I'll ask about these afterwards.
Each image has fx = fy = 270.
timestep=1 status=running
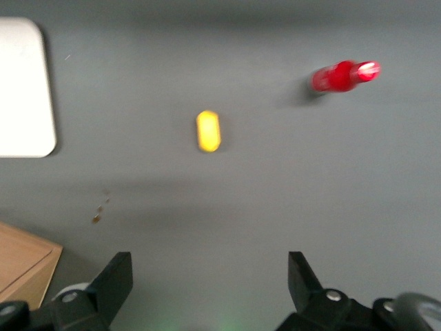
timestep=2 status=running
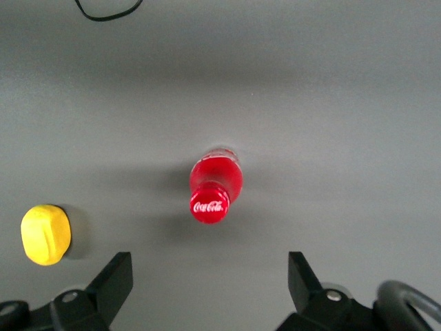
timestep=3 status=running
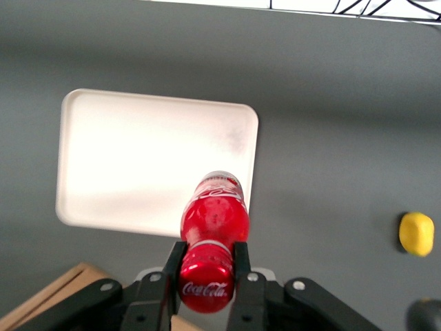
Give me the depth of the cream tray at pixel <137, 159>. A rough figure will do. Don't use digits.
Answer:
five hundred twenty-four millimetres
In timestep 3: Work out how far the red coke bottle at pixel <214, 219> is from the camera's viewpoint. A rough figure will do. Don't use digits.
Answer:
one hundred sixty-one millimetres
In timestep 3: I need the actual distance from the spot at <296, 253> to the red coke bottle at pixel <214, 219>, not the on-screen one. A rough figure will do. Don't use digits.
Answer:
four hundred twenty-six millimetres
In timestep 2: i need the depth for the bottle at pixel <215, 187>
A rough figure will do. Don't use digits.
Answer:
one hundred seventy-nine millimetres
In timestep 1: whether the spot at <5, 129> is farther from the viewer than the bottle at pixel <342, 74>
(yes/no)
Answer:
yes
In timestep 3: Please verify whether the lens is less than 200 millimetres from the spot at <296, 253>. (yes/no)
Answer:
no
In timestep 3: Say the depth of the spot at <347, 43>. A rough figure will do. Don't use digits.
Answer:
five hundred nine millimetres
